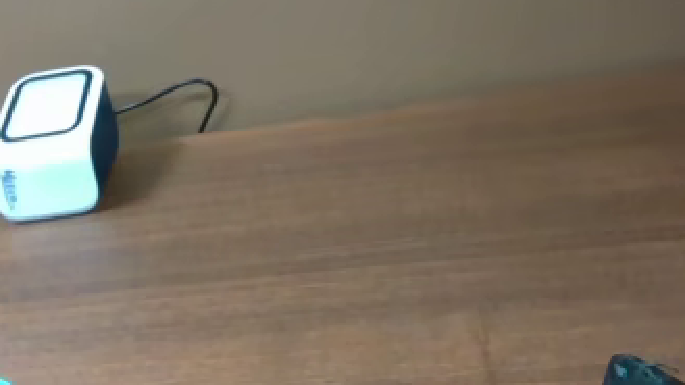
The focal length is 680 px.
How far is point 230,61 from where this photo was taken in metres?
0.611

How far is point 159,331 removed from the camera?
0.395 metres

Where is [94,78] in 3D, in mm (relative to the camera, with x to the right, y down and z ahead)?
(-213, -98, 557)

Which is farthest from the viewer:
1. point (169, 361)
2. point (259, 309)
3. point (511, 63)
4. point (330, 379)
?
point (511, 63)

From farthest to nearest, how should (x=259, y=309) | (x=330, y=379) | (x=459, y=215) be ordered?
1. (x=459, y=215)
2. (x=259, y=309)
3. (x=330, y=379)

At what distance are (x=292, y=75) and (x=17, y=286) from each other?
300 millimetres

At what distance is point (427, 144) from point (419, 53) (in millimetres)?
107

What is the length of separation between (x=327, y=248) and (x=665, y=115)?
290mm

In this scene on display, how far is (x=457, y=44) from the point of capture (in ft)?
2.008

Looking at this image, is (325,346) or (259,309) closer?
(325,346)

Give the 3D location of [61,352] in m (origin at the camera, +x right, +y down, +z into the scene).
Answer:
(-0.165, 0.094, 0.389)

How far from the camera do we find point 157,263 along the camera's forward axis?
17.99 inches

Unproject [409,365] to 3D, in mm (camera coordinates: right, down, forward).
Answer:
(32, 86, 352)

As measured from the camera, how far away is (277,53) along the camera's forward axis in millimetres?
608

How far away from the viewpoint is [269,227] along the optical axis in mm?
475

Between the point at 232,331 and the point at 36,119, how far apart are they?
0.271m

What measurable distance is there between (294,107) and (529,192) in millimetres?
250

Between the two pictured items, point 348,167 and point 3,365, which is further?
point 348,167

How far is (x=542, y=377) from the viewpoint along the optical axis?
1.104 feet

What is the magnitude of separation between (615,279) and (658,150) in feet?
0.502

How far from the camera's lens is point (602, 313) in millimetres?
367

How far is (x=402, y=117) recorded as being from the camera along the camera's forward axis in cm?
60.2

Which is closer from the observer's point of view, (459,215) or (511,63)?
(459,215)
